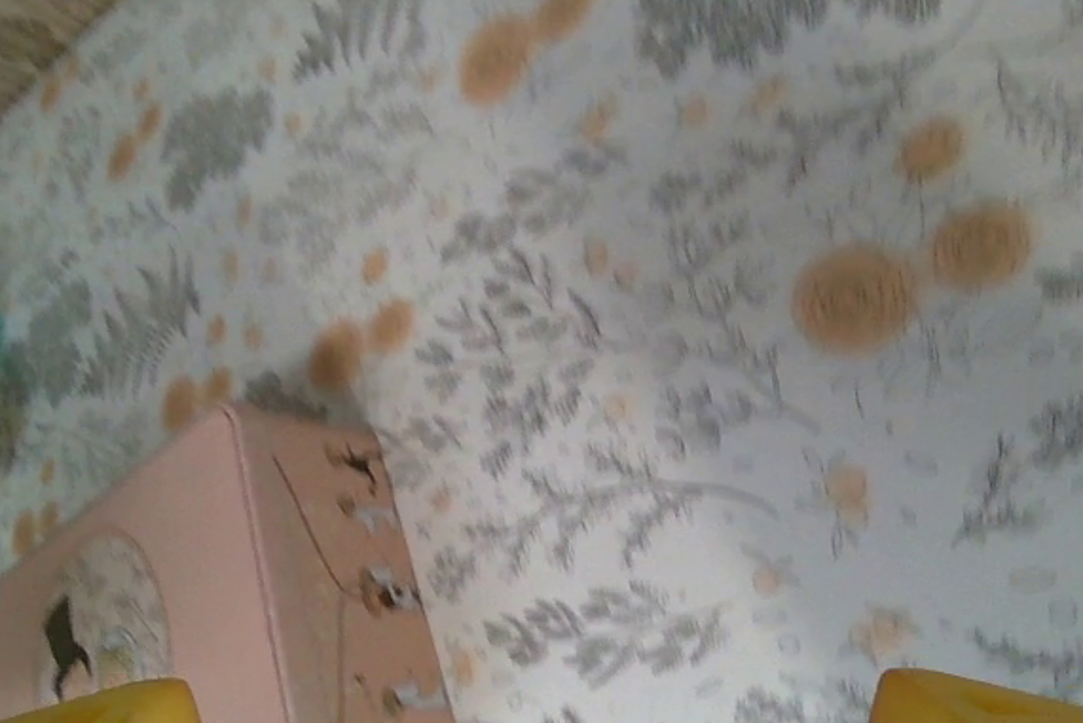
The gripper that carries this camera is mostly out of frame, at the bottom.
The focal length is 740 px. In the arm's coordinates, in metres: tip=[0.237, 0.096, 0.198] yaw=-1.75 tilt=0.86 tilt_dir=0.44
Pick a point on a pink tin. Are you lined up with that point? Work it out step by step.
Pink tin: at (241, 568)
Going straight down, the gripper lands at: (850, 638)
Offset right in the picture: about -0.200 m
Offset up in the picture: about 0.029 m
Picture right, in the arm's axes = (cos(yaw), sin(yaw)) = (cos(-1.75), sin(-1.75)) = (-0.178, -0.984)
Picture up, in the arm's axes = (-sin(yaw), cos(yaw)) = (0.984, -0.178)
Move = offset right * picture right + offset up * picture up = -0.200 * (-0.178, -0.984) + 0.029 * (0.984, -0.178) = (0.064, 0.192) m
Target = tip + move = (0.237, 0.096) + (0.064, 0.192) = (0.301, 0.288) m
Distance to move = sqrt(0.064^2 + 0.192^2) = 0.202 m
Lined up (within 0.02 m)? 0.202 >= 0.02, so no
